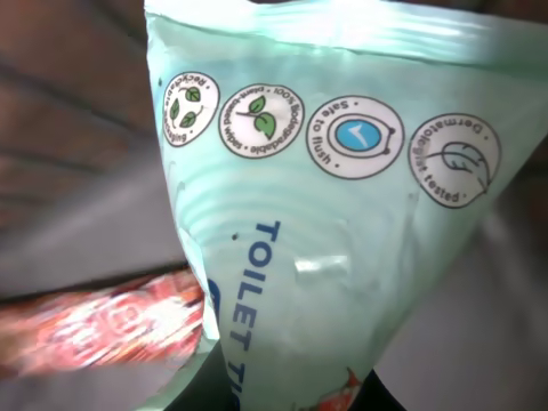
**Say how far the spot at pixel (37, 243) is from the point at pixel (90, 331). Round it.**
6 centimetres

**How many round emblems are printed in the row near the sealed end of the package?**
There are four round emblems in the row.

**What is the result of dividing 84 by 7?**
Dividing 84 by 7 gives 12.

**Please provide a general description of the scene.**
A shiny, pale green plastic package with dark blue lettering and a row of printed emblems fills much of the view, with dark gripper tips at the bottom edge. A blurred red and whitish object lies to the left on a grey surface, and a brown area with dark lines is visible in the background.

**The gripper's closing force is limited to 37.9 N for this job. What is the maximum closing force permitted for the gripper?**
The maximum permitted closing force is 37.9 N.

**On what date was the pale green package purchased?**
The purchase date of the package cannot be determined from the photo.

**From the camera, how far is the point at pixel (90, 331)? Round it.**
19 centimetres

